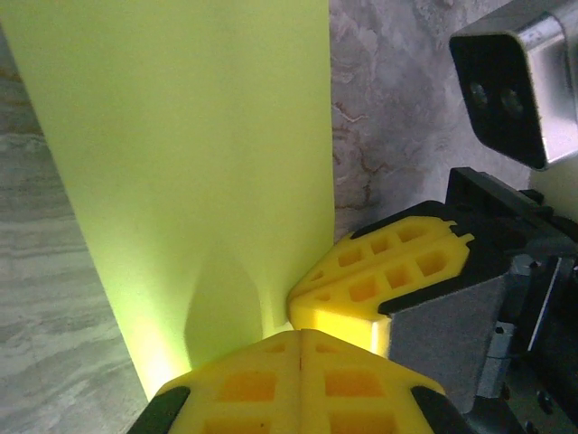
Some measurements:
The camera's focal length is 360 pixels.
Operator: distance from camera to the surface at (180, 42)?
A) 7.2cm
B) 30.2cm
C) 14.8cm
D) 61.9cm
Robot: A) 7.2cm
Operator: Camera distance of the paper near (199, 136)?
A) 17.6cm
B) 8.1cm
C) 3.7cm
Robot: B) 8.1cm
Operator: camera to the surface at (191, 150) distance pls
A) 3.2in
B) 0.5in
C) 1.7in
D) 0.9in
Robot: A) 3.2in
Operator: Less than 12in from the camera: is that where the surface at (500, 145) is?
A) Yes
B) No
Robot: A) Yes
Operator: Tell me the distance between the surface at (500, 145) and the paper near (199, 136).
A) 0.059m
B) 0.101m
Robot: B) 0.101m
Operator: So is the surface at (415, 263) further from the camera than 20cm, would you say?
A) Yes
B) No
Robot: B) No
